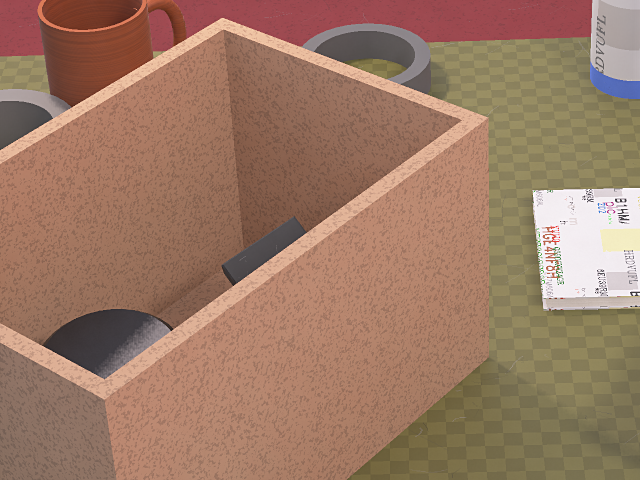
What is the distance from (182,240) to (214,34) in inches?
5.27

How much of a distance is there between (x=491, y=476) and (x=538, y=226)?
0.232m

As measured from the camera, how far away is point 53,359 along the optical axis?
92.0cm

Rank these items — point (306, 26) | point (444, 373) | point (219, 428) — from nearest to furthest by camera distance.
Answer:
point (219, 428) < point (444, 373) < point (306, 26)

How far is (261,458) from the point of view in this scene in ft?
3.331

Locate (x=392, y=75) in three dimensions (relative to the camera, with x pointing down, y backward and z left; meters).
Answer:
(-0.123, -1.451, -0.054)

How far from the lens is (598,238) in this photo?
1.251m

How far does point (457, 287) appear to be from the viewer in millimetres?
1114

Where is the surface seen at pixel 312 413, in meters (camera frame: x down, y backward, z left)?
(0.093, -1.039, 0.004)

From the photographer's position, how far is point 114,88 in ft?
3.684

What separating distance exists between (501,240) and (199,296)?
202 millimetres

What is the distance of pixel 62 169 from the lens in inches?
43.47

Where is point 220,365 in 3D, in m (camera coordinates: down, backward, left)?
(0.062, -0.957, 0.049)

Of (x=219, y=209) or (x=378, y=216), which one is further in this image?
(x=219, y=209)

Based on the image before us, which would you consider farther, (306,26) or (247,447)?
(306,26)

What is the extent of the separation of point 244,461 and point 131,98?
24.4cm

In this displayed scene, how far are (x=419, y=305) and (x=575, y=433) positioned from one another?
4.72 inches

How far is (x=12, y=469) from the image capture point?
0.989m

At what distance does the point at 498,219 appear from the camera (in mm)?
1291

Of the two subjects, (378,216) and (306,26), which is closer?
(378,216)

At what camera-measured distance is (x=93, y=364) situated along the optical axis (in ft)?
3.529

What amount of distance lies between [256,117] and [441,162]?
178 millimetres

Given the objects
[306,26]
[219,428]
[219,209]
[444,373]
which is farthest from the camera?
[306,26]
